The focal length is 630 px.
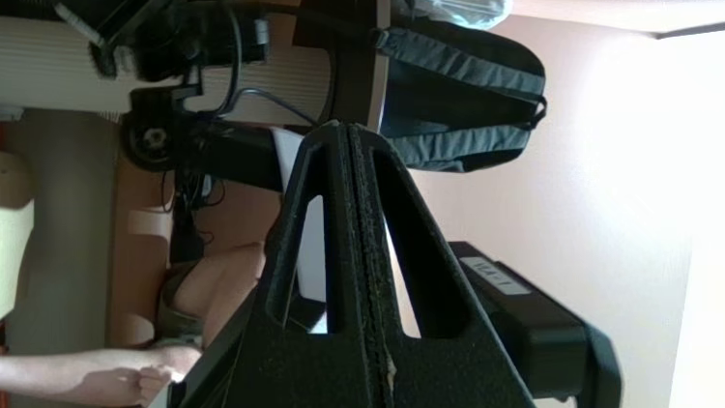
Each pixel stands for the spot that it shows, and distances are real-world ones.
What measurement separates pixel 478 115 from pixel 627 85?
1.196 metres

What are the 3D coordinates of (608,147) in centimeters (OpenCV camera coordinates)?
(73.1, -17.3, 197.6)

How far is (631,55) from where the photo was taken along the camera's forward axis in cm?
195.5

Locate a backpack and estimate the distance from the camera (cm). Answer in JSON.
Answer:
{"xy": [464, 97], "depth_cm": 93.7}

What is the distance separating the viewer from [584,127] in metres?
1.951

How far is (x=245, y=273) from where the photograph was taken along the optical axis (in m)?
1.178

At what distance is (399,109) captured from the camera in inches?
35.42

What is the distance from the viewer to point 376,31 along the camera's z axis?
0.821 m

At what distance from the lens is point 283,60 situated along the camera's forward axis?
99.8cm

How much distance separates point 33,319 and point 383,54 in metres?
0.951

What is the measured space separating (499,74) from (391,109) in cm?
17.4

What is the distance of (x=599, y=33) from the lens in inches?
75.60

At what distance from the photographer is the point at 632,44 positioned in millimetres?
1951

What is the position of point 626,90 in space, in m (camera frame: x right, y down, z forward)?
(0.785, -0.344, 1.966)

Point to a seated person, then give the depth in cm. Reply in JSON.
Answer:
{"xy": [59, 372], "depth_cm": 112.7}
